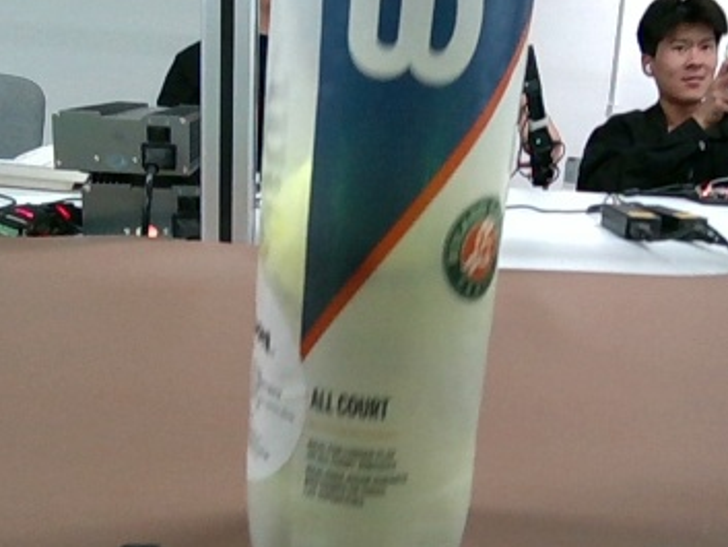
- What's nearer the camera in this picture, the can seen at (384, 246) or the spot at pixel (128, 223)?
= can seen at (384, 246)
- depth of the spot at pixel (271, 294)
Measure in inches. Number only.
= 9.2
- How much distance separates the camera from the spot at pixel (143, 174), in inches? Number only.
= 30.1
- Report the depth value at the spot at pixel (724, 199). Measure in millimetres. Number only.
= 1339
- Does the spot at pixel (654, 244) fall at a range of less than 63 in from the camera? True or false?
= True
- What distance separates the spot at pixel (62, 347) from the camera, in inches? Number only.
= 18.2
